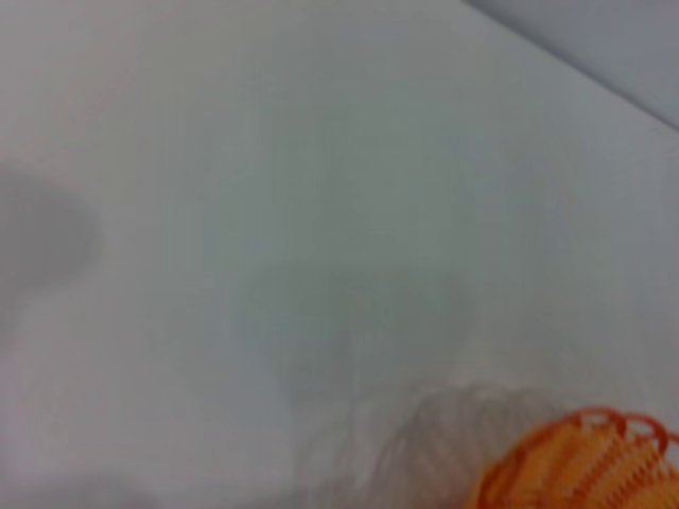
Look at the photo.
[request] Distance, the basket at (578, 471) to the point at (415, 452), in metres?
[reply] 0.070 m or so.
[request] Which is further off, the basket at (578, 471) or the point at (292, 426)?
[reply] The basket at (578, 471) is deeper.
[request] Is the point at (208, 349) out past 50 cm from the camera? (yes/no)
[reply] No
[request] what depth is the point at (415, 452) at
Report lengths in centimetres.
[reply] About 24.6 cm.
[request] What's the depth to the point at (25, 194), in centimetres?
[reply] The depth is 18.3 cm.
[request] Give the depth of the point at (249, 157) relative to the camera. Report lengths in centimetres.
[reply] The point at (249, 157) sits about 23.5 cm away.
